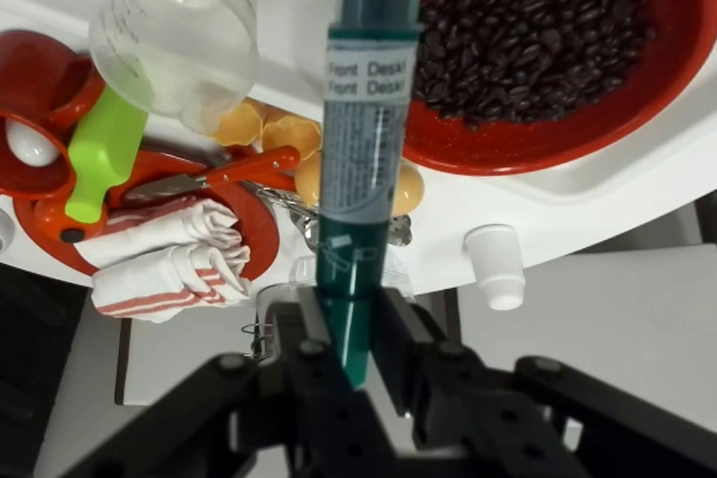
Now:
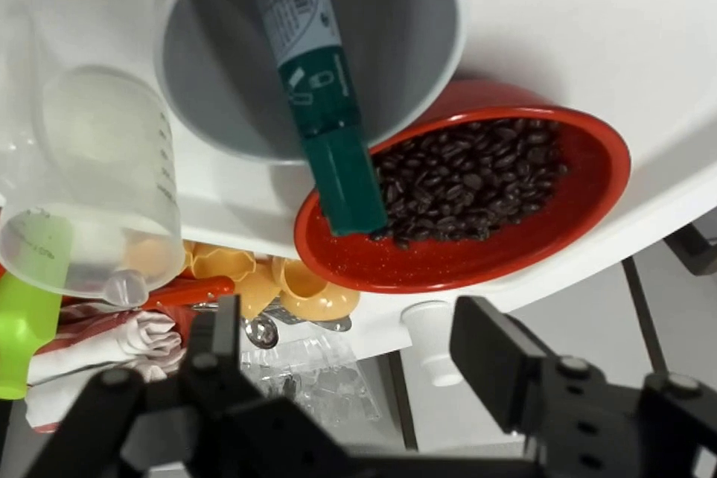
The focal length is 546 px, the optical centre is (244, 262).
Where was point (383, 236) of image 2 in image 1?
[453, 115]
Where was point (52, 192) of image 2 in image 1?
out of view
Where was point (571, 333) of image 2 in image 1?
[649, 319]
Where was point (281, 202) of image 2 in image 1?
hidden
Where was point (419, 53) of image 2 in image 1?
out of view
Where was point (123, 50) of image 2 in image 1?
out of view
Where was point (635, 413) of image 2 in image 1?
on the gripper
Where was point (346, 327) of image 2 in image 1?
[406, 240]
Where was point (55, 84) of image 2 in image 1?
out of view
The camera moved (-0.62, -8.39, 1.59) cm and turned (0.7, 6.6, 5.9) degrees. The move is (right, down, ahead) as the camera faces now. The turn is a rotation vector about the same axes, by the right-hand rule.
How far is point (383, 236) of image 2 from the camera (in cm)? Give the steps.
Same point in image 1: (453, 115)
Lens distortion: small
Without the rotation = (453, 115) rotated by (-0.7, -6.6, -5.9) degrees = (368, 110)
Disparity in y = 110 - 236 = -126 px
Pixels from centre = 110 - 262 = -152 px
Depth = (focal length * move down - pixels from centre * move ahead) / disparity = (546 * (-8.39) - (-152) * 1.59) / (-126) = (-4580.94 - (-241.68)) / (-126) = -4339.26 / (-126) = 34.4 cm
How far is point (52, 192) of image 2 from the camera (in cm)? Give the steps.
Same point in image 1: out of view, so can't triangulate
Depth by eye ~ 18.8 cm
